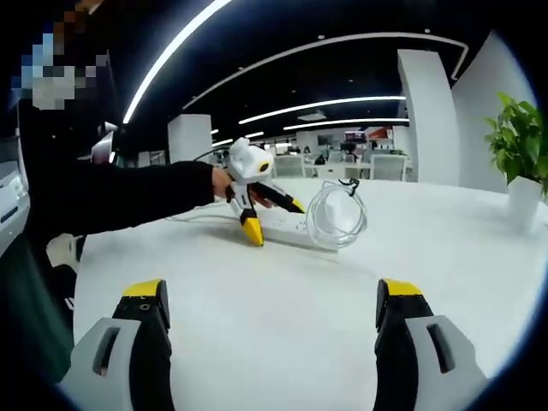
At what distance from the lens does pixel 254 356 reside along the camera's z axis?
0.338 feet

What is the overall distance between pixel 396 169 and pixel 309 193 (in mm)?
1588

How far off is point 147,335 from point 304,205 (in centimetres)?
49.3

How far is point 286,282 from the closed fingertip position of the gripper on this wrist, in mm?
88

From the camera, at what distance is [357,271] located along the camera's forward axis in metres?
0.213

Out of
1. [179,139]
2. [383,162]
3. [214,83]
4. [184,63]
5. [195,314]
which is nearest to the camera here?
[195,314]

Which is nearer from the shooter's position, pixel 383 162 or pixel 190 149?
pixel 383 162

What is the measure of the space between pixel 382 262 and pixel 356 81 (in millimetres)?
4213

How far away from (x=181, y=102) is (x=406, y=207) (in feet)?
15.742

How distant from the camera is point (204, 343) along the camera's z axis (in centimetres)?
11.2

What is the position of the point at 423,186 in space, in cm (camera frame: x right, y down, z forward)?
(72.1, -9.0, 64.2)

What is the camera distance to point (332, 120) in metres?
4.784

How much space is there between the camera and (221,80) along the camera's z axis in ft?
9.566

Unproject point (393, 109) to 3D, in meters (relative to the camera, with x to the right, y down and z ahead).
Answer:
(3.509, -2.789, 3.851)

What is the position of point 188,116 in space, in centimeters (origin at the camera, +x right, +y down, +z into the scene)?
(-242.9, -255.5, 440.0)

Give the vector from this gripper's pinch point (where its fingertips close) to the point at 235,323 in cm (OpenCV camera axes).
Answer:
(-4.7, 5.5, 1.3)

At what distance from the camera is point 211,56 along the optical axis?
2.109m

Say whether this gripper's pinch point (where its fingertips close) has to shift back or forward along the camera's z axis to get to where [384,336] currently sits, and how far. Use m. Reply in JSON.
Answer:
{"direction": "back", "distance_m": 0.075}

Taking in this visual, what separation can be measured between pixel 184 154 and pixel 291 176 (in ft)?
11.575

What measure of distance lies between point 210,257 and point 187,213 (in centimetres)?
34.7

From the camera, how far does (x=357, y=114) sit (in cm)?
446.2

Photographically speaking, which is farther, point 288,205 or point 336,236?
point 288,205

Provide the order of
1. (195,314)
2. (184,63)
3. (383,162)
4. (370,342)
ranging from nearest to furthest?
(370,342) → (195,314) → (383,162) → (184,63)

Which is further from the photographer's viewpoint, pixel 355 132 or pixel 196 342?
pixel 355 132

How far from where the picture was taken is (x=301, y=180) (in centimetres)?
104.1

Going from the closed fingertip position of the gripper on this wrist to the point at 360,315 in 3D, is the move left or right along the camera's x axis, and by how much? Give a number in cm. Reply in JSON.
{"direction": "right", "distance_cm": 7.4}

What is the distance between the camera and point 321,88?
3.480 meters
